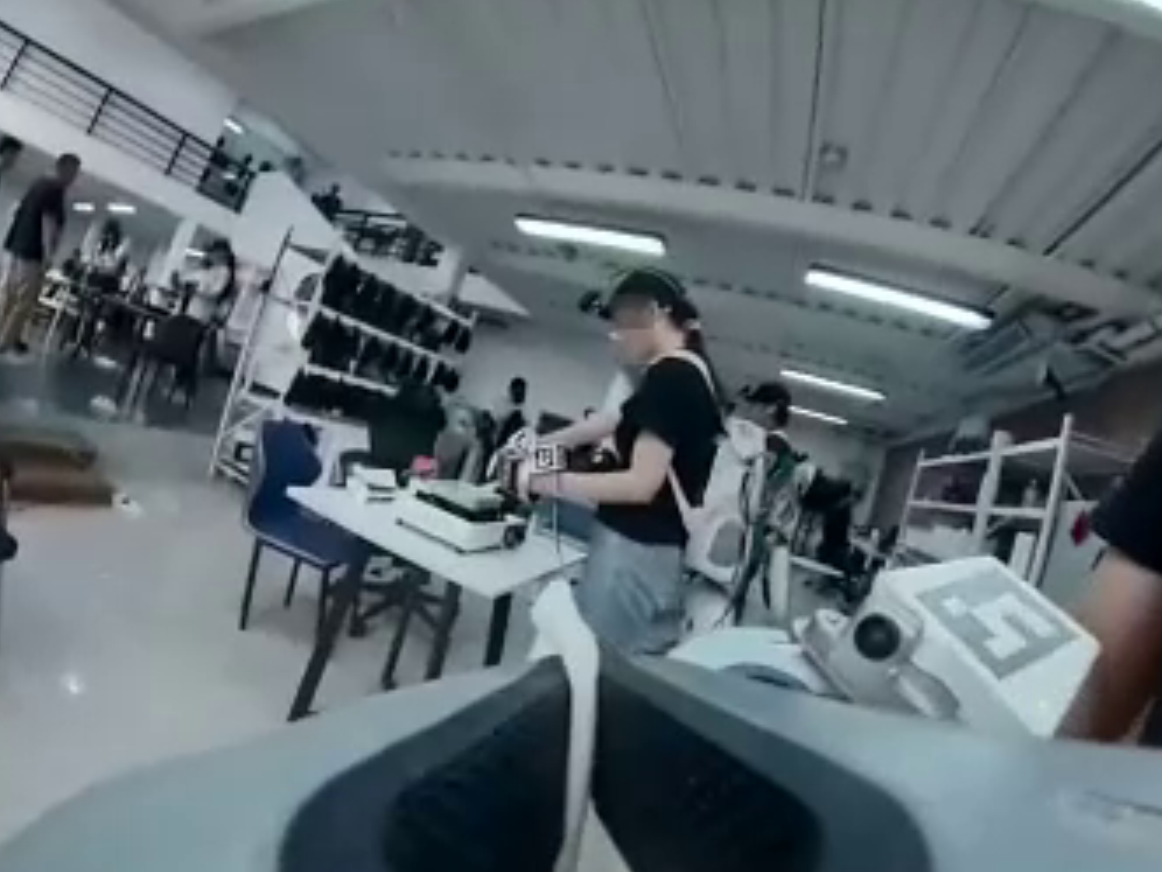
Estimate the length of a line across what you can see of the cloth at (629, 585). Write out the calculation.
Real size: about 25.2 cm
Endpoints: (584, 571), (680, 602)
Size in pixels = sqrt((680 - 584)^2 + (602 - 571)^2) = 101 px
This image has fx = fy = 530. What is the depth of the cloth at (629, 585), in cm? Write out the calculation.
Depth = focal length * real size / size in pixels = 530 * 25.2 / 101 = 132.2 cm
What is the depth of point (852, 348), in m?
4.33
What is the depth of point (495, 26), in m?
2.24
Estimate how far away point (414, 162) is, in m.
3.92
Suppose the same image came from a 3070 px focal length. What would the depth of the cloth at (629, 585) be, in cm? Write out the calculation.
Depth = focal length * real size / size in pixels = 3070 * 25.2 / 101 = 766.0 cm
